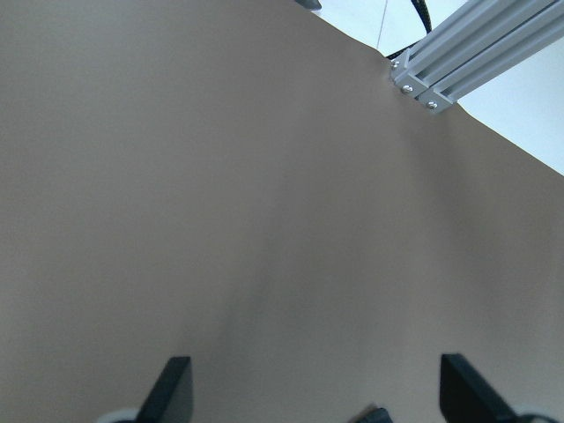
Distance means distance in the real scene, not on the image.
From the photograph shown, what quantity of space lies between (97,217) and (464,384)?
21.8 centimetres

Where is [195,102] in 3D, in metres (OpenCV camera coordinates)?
(-0.066, -0.084, 0.310)

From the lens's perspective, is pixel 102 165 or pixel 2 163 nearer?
pixel 2 163

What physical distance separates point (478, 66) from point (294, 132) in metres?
0.167

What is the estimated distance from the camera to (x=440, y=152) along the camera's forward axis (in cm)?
42.5

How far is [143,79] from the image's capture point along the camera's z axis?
0.296m

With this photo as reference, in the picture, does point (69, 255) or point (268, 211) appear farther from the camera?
point (268, 211)

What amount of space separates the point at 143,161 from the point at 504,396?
1.177 feet

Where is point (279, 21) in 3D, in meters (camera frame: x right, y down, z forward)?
(-0.002, -0.172, 0.368)

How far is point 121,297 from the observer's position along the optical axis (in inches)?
9.59

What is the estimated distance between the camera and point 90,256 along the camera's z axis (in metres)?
0.243

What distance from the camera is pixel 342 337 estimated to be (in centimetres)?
30.3

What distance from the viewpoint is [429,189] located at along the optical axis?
1.327ft

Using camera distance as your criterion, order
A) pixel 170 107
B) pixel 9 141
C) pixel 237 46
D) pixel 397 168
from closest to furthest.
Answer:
1. pixel 9 141
2. pixel 170 107
3. pixel 237 46
4. pixel 397 168

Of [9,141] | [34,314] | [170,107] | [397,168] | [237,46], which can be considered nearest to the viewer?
[34,314]

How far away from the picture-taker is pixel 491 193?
0.450m

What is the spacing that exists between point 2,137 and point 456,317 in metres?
0.370

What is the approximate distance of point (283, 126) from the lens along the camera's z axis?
1.124 feet

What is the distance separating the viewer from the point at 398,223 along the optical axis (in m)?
0.371

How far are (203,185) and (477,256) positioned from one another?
28.2 cm

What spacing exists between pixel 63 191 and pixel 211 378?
0.144m

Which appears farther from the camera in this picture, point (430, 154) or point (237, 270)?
point (430, 154)

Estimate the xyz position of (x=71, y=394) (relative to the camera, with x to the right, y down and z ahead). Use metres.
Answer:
(-0.110, 0.095, 0.214)
